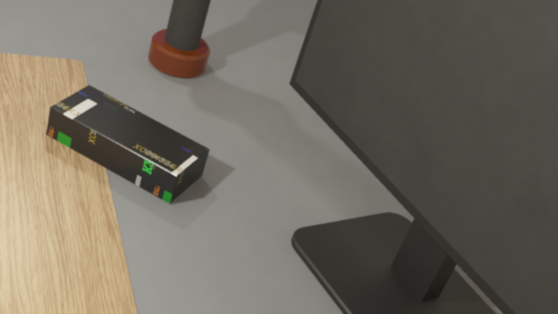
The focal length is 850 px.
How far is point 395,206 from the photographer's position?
3.438 feet

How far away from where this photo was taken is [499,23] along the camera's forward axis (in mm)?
766

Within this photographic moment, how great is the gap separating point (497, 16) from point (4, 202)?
508mm

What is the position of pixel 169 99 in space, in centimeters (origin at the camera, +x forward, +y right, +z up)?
(110.0, -14.1, 7.4)

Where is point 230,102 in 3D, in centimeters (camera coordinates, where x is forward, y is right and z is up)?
(113.8, -6.4, 7.3)

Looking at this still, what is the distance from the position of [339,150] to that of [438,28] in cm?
32.0

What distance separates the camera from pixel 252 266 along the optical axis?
884 millimetres

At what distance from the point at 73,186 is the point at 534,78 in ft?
1.566

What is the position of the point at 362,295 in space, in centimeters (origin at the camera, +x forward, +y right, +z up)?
(88.1, 8.6, -14.3)

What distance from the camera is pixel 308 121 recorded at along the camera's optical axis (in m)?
1.155

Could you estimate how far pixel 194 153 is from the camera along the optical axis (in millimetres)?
946

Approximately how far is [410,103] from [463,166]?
0.301 feet

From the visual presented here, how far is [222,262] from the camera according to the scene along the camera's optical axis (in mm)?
875

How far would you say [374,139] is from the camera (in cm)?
91.9

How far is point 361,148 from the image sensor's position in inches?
36.93

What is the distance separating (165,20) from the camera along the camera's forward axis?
127.6cm
